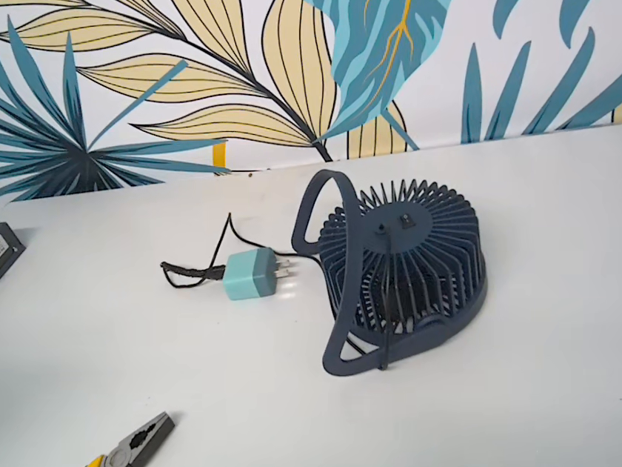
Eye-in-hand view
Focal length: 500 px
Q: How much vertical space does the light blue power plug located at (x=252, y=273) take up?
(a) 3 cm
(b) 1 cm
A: (a)
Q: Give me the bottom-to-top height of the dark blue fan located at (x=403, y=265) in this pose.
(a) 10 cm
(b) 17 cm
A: (a)
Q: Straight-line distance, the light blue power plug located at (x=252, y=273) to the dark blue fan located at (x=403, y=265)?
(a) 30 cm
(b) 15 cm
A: (b)
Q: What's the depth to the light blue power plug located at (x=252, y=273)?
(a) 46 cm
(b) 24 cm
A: (a)
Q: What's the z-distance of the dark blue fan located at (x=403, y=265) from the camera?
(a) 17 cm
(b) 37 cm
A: (b)
